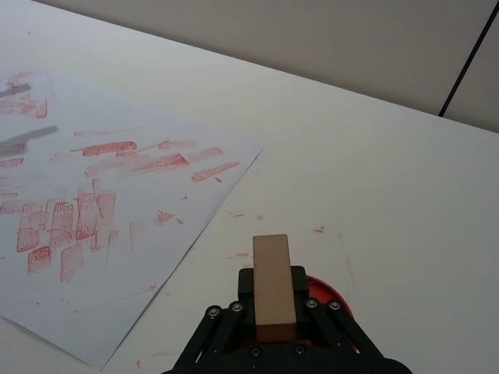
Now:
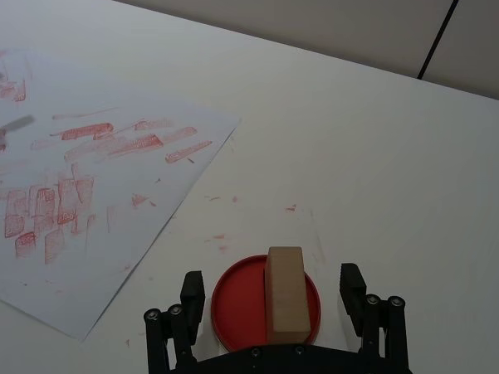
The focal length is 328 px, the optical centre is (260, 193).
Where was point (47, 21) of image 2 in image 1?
[72, 49]
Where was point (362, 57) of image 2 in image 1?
[379, 91]
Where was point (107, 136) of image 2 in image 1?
[130, 153]
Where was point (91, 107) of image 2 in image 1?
[114, 126]
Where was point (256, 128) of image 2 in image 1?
[282, 151]
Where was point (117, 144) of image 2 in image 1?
[141, 161]
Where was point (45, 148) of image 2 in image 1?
[65, 163]
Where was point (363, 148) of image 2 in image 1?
[391, 173]
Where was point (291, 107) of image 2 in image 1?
[316, 133]
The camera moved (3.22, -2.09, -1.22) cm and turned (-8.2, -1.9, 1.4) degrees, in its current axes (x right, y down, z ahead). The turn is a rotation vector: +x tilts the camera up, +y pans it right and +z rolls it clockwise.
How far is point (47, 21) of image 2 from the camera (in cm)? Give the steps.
In image 1: (72, 49)
Lens distortion: small
Corrected for the turn = (72, 49) rotated by (8.2, 1.9, -1.4) degrees = (68, -3)
Disparity in y = -3 - 21 = -24 px
Pixels from centre = -3 - 193 = -196 px
Depth = (focal length · move down - pixels from centre · move ahead) / disparity = (328 · (-2.09) - (-196) · (-1.22)) / (-24) = (-685.52 - 239.12) / (-24) = -924.64 / (-24) = 38.5 cm
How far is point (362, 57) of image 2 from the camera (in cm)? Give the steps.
In image 1: (379, 91)
Lens distortion: small
Corrected for the turn = (379, 91) rotated by (8.2, 1.9, -1.4) degrees = (396, 32)
Disparity in x = 396 - 362 = 34 px
Pixels from centre = 396 - 260 = 136 px
Depth = (focal length · move right - pixels from centre · move ahead) / disparity = (328 · 3.22 - 136 · (-1.22)) / 34 = (1056.16 - (-165.92)) / 34 = 1222.08 / 34 = 35.9 cm
